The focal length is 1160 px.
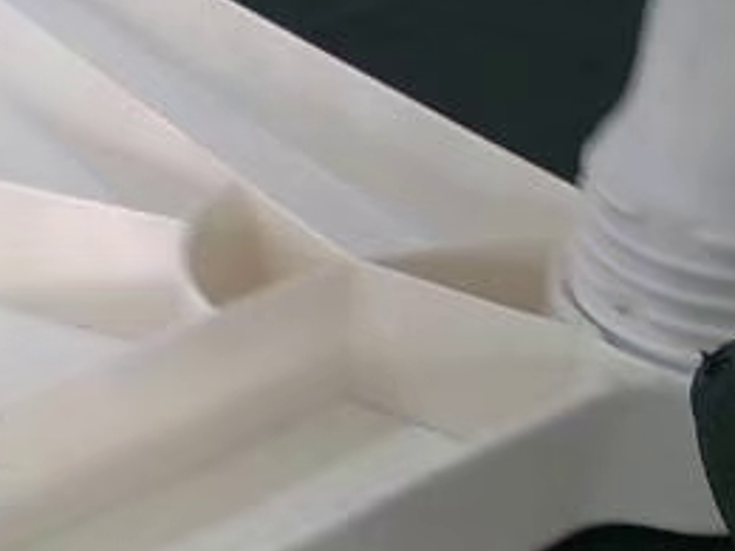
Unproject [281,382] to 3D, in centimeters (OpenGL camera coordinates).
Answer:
(-1.6, -2.0, -21.5)

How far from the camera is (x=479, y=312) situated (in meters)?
0.208

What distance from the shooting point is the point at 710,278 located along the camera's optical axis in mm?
192

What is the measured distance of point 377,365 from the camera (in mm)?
223

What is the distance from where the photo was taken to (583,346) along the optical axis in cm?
20.1

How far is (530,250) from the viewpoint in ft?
0.782

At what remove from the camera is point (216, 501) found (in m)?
0.207

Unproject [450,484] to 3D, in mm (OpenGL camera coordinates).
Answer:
(13, -33, -184)

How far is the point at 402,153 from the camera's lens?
10.97 inches

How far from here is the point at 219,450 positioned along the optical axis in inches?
8.35

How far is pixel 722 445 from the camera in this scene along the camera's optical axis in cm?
9.7

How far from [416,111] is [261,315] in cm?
8.5

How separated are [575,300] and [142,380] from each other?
7.7 centimetres

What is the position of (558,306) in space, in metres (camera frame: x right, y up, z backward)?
(0.034, -0.006, -0.212)
